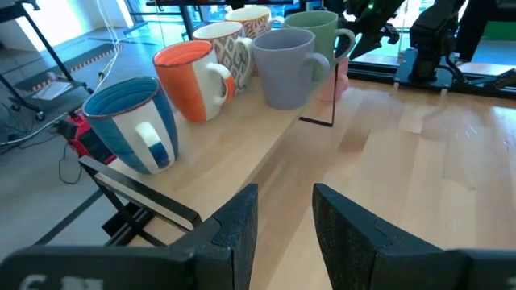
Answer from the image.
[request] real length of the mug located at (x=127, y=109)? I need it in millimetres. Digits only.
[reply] 119
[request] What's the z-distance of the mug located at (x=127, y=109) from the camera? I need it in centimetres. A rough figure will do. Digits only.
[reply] 27
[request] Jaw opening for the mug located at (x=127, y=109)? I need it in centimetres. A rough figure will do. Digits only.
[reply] 8
